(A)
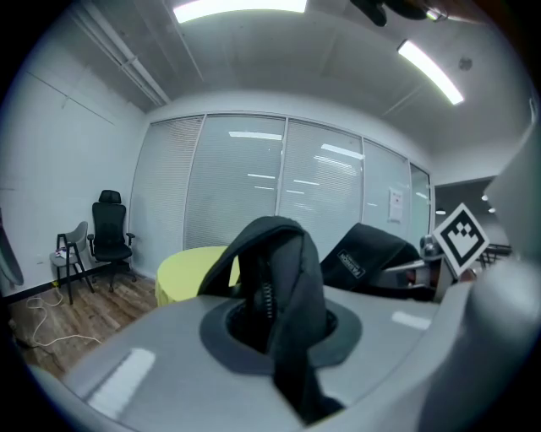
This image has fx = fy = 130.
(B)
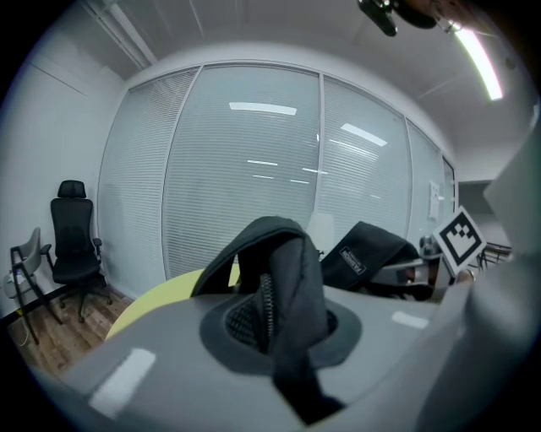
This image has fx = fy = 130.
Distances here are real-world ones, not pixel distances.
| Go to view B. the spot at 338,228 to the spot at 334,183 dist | 0.33m |
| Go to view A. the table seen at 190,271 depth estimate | 0.70m |
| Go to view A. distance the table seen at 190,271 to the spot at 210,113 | 1.94m |
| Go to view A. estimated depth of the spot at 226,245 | 1.40m |
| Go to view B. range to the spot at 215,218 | 0.81m |
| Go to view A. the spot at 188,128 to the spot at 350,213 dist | 2.48m |
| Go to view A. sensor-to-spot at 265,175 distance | 1.43m |
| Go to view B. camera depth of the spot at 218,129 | 0.77m |
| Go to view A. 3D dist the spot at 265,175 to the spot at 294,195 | 0.41m |
